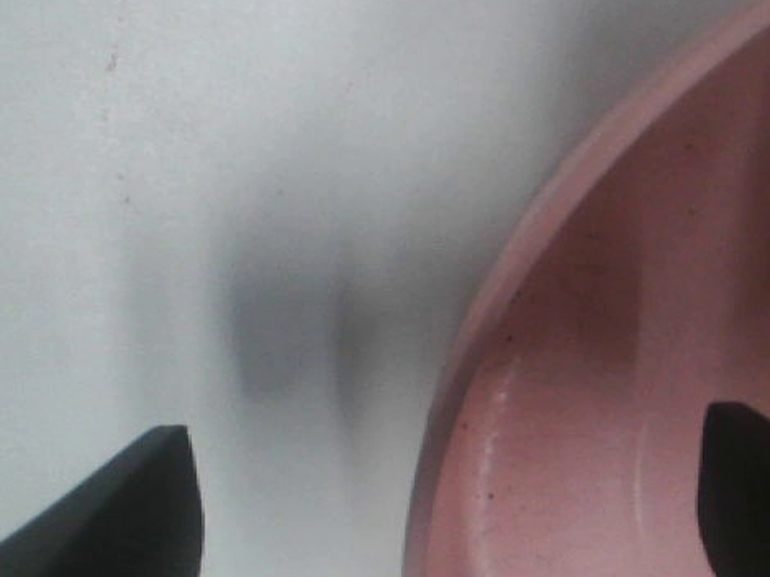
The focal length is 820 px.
Question: Which direction, left or right, aligns the end effector with the pink plate at (711, 253)?
Answer: right

Question: Estimate how far from the lens the pink plate at (711, 253) is. No need to be exact.
Answer: around 138 mm

Question: Hand frame: the pink plate at (711, 253)'s up/down offset from the tool axis? No need to be exact.
Answer: up by 24 mm

